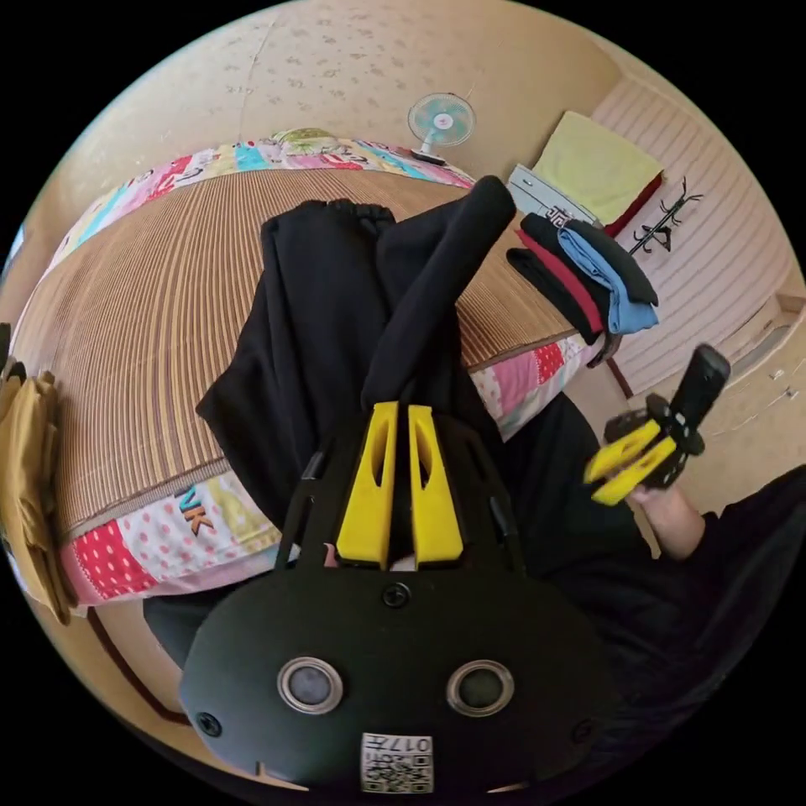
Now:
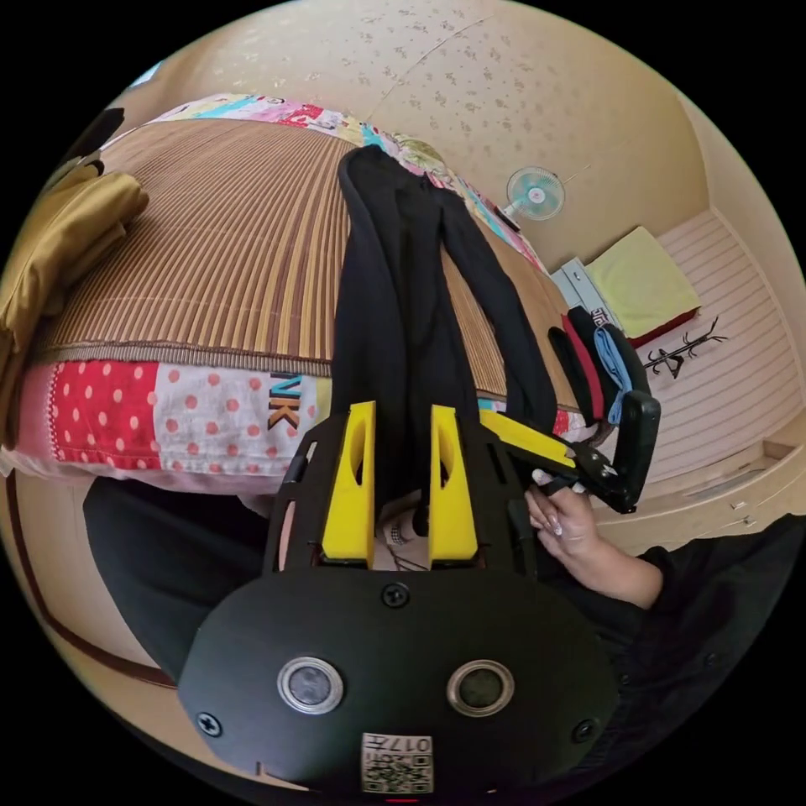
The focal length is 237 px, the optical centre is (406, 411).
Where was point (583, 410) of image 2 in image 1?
[580, 328]
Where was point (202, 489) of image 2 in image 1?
[197, 586]
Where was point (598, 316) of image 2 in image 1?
[555, 216]
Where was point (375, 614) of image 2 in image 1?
on the gripper
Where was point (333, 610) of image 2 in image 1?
on the gripper
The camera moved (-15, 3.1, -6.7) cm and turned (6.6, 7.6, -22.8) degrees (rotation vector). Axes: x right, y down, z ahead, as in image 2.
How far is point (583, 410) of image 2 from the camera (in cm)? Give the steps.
Same point in image 1: (580, 328)
Lens distortion: too large to triangulate
Estimated depth ≈ 65.4 cm
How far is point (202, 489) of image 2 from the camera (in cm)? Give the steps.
Same point in image 1: (197, 586)
Lens distortion: too large to triangulate
Estimated depth ≈ 18.2 cm
